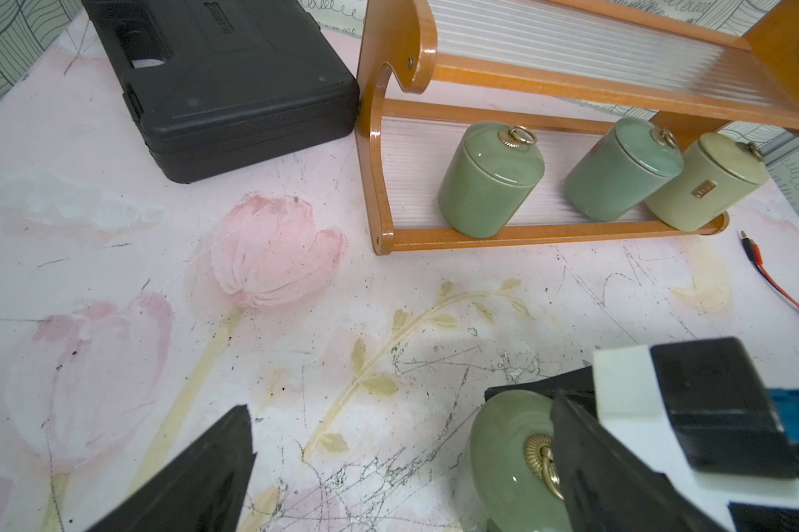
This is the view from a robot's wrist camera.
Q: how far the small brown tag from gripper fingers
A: About 0.449 meters
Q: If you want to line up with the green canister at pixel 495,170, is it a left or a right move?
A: Right
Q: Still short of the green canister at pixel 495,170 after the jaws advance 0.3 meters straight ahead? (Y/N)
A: N
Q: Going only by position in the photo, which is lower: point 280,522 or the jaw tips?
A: Point 280,522
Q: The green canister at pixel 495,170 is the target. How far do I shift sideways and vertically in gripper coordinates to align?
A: Right 0.072 meters, then up 0.027 meters
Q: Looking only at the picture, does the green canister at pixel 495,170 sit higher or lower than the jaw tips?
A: Higher
